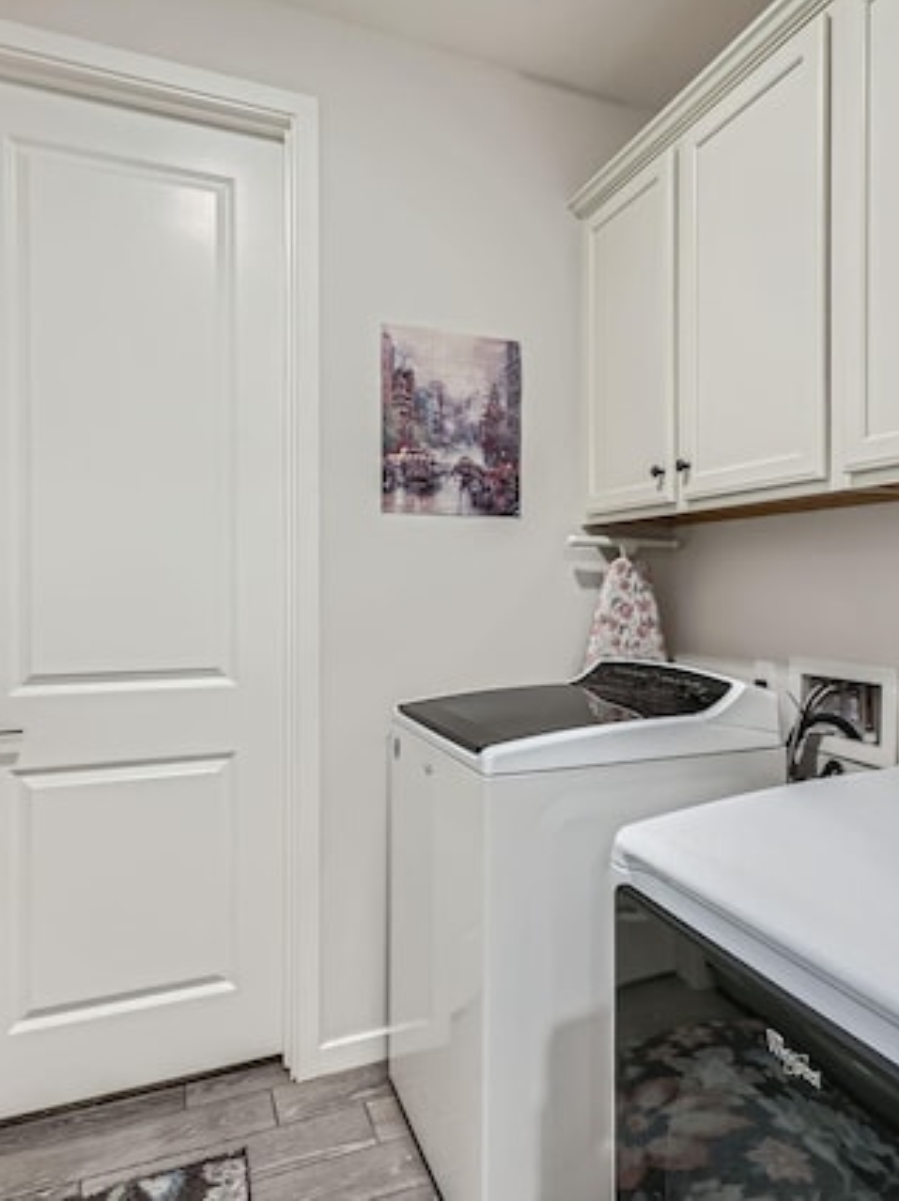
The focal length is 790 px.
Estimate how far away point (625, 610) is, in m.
2.113
